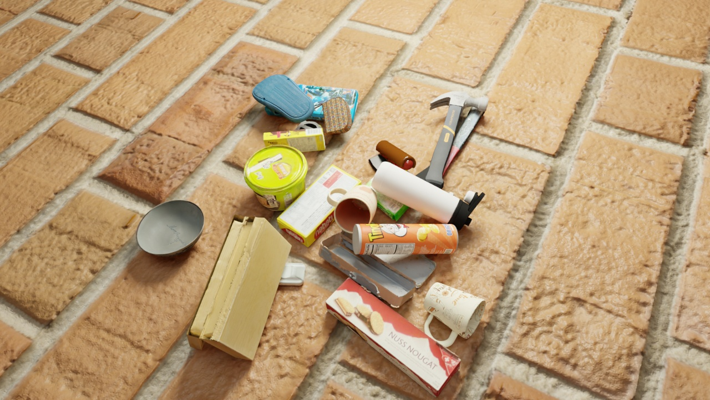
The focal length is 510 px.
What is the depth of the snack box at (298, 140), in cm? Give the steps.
Edge pixels: (264, 144), (324, 139)
Physical size across the view ≈ 15.2 cm
Size in pixels = √((324 - 264)² + (144 - 139)²) = 60 px
Distance = focal length × physical size / size in pixels = 510 × 15.2 / 60 = 129.2 cm
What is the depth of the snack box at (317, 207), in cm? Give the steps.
Edge pixels: (350, 174), (289, 235)
Physical size across the view ≈ 19.8 cm
Size in pixels = √((350 - 289)² + (235 - 174)²) = 86 px
Distance = focal length × physical size / size in pixels = 510 × 19.8 / 86 = 117.4 cm
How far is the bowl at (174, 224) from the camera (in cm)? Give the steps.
Edge pixels: (137, 228), (203, 228)
Physical size across the view ≈ 14.9 cm
Size in pixels = 203 - 137 = 66 px
Distance = focal length × physical size / size in pixels = 510 × 14.9 / 66 = 115.1 cm
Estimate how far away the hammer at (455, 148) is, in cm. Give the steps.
Edge pixels: (481, 111), (424, 179)
Physical size across the view ≈ 21.9 cm
Size in pixels = √((481 - 424)² + (179 - 111)²) = 89 px
Distance = focal length × physical size / size in pixels = 510 × 21.9 / 89 = 125.5 cm
